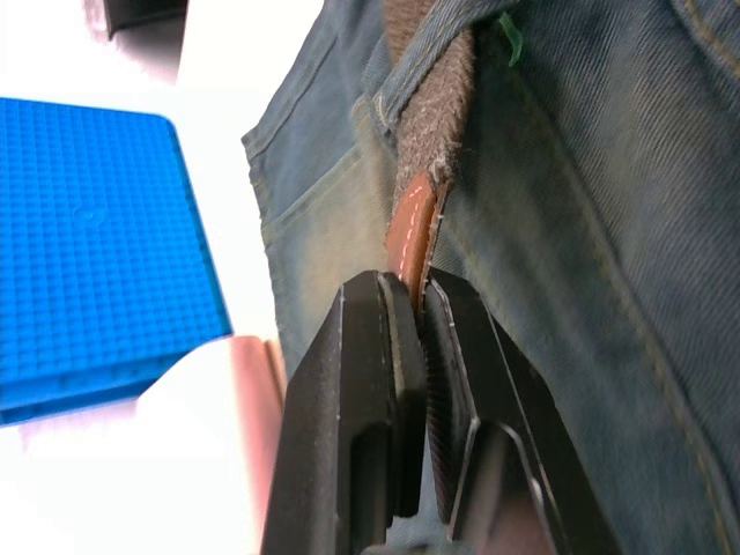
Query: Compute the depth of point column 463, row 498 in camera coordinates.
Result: About 0.064 m
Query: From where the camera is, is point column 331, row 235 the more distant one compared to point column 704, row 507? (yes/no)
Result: Yes
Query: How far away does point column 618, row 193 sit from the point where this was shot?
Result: About 0.116 m
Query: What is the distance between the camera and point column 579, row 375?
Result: About 0.125 m
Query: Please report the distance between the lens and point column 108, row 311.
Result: About 0.385 m
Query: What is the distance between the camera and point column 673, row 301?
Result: About 0.104 m
